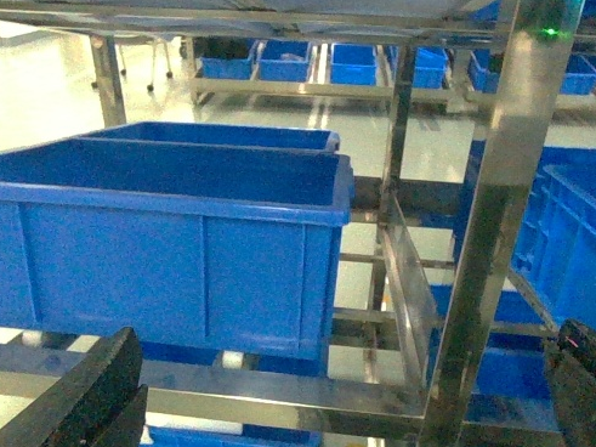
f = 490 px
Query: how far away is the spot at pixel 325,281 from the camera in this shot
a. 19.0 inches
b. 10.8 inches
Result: a
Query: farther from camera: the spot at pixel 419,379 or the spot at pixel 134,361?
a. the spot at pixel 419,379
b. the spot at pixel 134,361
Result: a
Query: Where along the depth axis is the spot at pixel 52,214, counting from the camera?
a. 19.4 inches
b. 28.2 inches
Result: a
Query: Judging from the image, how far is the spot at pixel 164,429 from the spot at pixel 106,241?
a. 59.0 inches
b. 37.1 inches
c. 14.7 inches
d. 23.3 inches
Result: c
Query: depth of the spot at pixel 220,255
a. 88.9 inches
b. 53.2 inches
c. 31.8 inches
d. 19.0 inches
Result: d
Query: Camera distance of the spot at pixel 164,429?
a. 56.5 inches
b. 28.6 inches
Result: b
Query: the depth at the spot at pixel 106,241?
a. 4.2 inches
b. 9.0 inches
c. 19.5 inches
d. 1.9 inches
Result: c
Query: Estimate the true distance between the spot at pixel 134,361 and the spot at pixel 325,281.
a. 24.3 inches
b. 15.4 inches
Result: b
